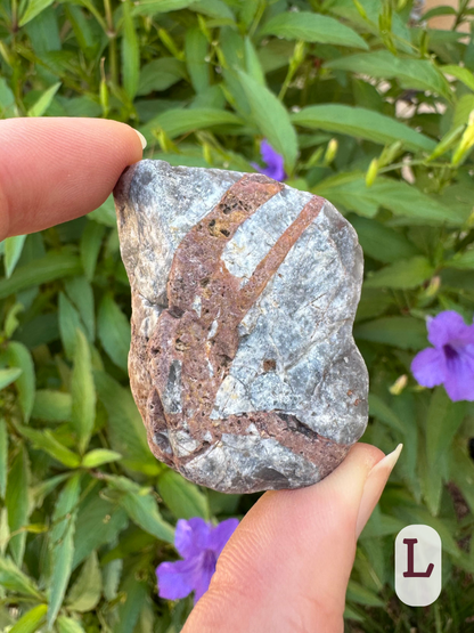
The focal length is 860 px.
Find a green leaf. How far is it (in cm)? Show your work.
Pixel: (63, 544)
Opposite edges: (50, 626), (74, 475)
Apparent size = √((74 − 50)² + (626 − 475)²) = 153 px
True size ≈ 4.2 cm
Depth = focal length × true size ÷ apparent size = 860 × 4.2 ÷ 153 = 23.6 cm
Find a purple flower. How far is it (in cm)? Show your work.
Pixel: (195, 558)
Opposite edges: (168, 598), (227, 519)
Apparent size = √((227 − 168)² + (598 − 519)²) = 99 px
True size ≈ 2.8 cm
Depth = focal length × true size ÷ apparent size = 860 × 2.8 ÷ 99 = 24.3 cm
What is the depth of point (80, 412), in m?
0.245
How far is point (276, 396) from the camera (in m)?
0.198
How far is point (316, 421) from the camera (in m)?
0.199
